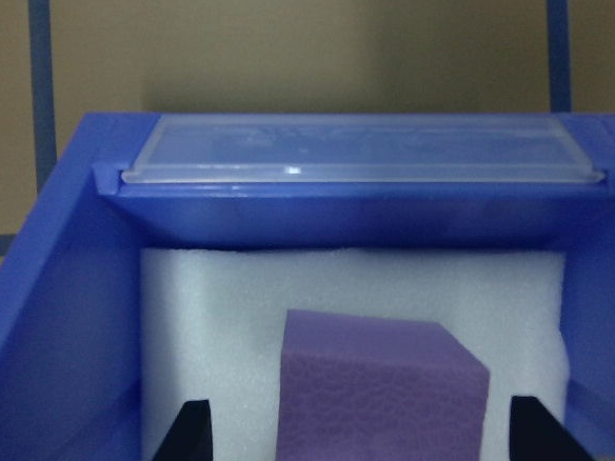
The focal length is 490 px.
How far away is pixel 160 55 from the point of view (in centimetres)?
22.9

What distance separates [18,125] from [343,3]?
0.162 meters

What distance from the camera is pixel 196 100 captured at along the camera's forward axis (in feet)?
0.751

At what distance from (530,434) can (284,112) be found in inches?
6.51

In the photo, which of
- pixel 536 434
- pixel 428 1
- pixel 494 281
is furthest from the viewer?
pixel 428 1

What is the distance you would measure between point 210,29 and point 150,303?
12.7cm

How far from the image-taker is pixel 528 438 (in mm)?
126

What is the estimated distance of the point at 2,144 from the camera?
231 millimetres

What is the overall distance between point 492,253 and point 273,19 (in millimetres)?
144

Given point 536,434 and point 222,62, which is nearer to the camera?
point 536,434

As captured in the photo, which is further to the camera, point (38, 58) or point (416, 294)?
point (38, 58)

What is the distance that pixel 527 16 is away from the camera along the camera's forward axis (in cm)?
22.4

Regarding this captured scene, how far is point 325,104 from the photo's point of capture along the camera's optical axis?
228mm

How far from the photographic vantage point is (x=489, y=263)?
20.0 cm

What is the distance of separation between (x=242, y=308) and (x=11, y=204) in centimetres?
12.4

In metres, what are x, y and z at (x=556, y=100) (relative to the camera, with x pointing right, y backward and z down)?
(0.117, -0.226, -0.061)

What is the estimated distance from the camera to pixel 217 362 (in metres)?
0.201

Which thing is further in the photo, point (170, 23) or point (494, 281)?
point (170, 23)

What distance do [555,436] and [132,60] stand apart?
0.729ft

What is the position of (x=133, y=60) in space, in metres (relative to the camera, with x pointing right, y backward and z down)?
(-0.081, -0.229, -0.079)

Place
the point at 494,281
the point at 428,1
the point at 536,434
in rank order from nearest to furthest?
the point at 536,434 → the point at 494,281 → the point at 428,1

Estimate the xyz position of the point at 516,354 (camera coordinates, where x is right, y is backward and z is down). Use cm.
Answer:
(8.7, -20.1, 5.2)

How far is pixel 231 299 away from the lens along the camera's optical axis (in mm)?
201
